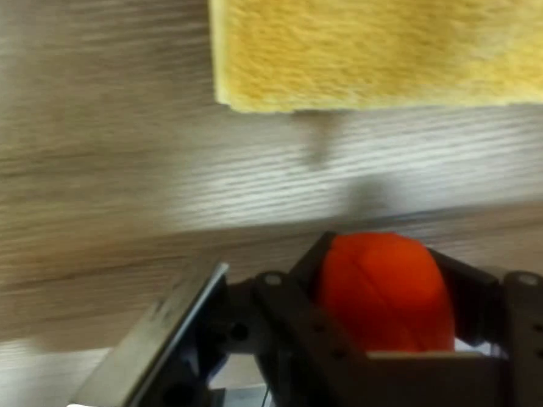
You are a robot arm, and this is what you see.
Could you tell me how far apart the surface at [31, 122] and the surface at [36, 206] really are?
1) 22mm
2) 11mm
3) 46mm
=> 3
Estimate depth: the surface at [36, 206].
1) 382mm
2) 198mm
=> 2
What is the depth value of the surface at [303, 312]?
1) 313mm
2) 60mm
3) 104mm
4) 180mm
=> 3
Work out how far the surface at [113, 275] is from the surface at [187, 56].
1) 270mm
2) 188mm
3) 91mm
4) 130mm
=> 4
What's nearer the camera in this picture, the surface at [187, 56] or the surface at [251, 258]?
1) the surface at [251, 258]
2) the surface at [187, 56]
=> 2
